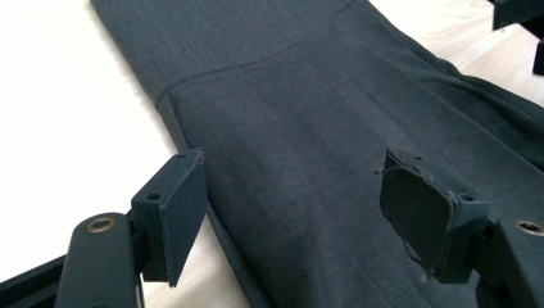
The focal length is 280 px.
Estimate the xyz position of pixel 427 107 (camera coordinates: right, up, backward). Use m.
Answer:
(0.133, 0.040, -0.237)

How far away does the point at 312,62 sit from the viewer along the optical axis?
0.762 feet

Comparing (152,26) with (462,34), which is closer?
(152,26)

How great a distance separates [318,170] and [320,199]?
20 millimetres

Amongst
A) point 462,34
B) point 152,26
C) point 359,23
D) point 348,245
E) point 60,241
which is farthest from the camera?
point 462,34

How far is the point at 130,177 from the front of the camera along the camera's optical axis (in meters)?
0.150

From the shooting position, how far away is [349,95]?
0.732ft

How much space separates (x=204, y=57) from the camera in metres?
0.200

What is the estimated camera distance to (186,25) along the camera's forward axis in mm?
212

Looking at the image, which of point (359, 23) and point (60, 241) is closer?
point (60, 241)

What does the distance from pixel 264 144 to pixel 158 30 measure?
0.385 feet

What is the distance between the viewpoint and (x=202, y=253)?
0.462 feet

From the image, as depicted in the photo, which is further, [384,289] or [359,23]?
[359,23]

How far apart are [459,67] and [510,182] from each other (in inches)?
5.56

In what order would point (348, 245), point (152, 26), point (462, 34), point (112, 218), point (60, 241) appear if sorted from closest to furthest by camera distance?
point (112, 218), point (60, 241), point (348, 245), point (152, 26), point (462, 34)

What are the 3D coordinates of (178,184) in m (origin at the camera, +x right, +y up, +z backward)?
(-0.025, -0.008, -0.075)

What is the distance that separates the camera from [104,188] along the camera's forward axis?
0.472ft

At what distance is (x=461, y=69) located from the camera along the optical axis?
11.56 inches

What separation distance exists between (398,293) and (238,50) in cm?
19.3

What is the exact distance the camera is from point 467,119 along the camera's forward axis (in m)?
0.239

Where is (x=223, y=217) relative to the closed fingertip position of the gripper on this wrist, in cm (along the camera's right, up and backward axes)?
(-3.6, -2.7, -4.0)

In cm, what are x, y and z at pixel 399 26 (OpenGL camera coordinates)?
(14.0, 14.0, -30.4)

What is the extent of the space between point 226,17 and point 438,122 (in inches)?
7.73

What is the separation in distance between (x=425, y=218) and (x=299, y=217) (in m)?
0.085

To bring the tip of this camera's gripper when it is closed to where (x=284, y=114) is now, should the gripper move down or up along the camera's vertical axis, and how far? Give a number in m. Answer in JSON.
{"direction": "up", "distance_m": 0.035}

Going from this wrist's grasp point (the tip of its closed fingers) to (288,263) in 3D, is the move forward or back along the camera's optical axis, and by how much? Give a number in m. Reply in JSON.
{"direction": "forward", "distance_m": 0.023}

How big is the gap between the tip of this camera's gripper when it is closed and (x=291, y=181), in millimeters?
56
